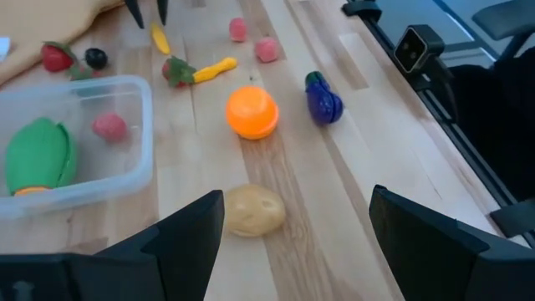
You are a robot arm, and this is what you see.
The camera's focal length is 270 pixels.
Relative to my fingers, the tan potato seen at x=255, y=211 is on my left.
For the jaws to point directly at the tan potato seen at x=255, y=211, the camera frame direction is down.
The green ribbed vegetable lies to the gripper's left.
